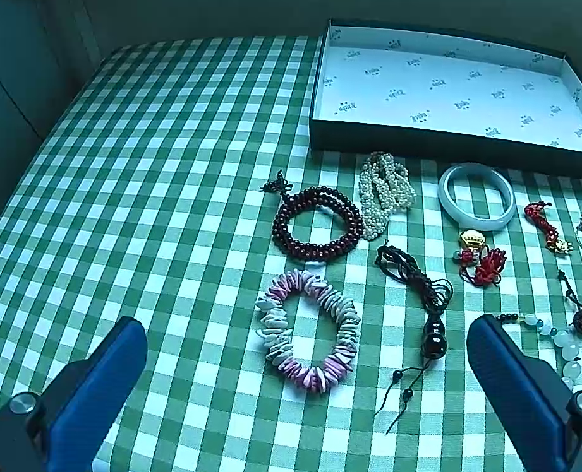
Query: How far away does the point at (169,188) sit from the point where this was shot? Tell me briefly.
Result: 33.0cm, roughly.
Query: Depth of the empty shallow box at pixel (455,96) from the viewer? Answer in a sentence.
Result: It's roughly 38.0cm from the lens.
Query: How much distance separates the camera from the point at (109,446)? Answer in a sentence.
Result: Its depth is about 21.0cm.
Query: Tell me the distance from the viewpoint to the cloth at pixel (158,184). Tell me briefly.
Result: 33.4cm, roughly.
Query: Camera distance of the point at (199,277)? Tell me briefly.
Result: Roughly 28.0cm.
Query: Could you estimate how far the point at (361,330) is from the camera? Tell me briefly.
Result: Roughly 25.0cm from the viewpoint.
